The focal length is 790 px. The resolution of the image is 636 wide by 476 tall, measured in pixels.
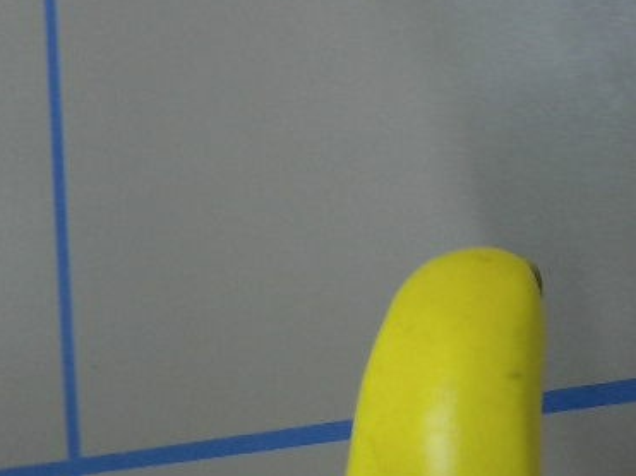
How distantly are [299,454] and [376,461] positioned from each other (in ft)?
0.951

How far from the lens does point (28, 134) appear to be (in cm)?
55.2

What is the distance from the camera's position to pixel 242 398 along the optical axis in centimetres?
44.4

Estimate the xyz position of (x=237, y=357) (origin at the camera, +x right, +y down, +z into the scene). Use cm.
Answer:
(-4.5, 6.7, 44.9)

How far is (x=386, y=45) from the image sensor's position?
433 mm

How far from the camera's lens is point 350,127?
43.7 centimetres

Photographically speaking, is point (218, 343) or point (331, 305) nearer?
point (331, 305)

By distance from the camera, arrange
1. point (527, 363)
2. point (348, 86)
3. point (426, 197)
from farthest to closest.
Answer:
point (348, 86) > point (426, 197) > point (527, 363)

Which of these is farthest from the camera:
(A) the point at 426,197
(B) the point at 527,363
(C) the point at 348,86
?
(C) the point at 348,86

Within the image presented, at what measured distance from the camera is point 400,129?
422 millimetres

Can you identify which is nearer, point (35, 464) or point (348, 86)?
point (348, 86)

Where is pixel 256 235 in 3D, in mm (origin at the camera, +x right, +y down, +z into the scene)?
(-35, -2, 455)

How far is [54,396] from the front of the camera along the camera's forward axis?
507mm

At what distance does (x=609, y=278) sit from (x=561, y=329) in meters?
0.033

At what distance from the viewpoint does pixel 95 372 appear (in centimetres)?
49.5

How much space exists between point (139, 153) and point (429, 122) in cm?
19.2

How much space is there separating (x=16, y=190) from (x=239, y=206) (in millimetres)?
180

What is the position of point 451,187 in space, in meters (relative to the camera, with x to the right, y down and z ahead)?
(0.069, -0.026, 0.404)

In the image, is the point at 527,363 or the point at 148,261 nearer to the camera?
the point at 527,363

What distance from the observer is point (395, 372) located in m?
0.152

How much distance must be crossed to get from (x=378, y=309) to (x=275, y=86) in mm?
147

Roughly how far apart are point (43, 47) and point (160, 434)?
0.280 m

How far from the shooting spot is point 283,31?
0.467 meters
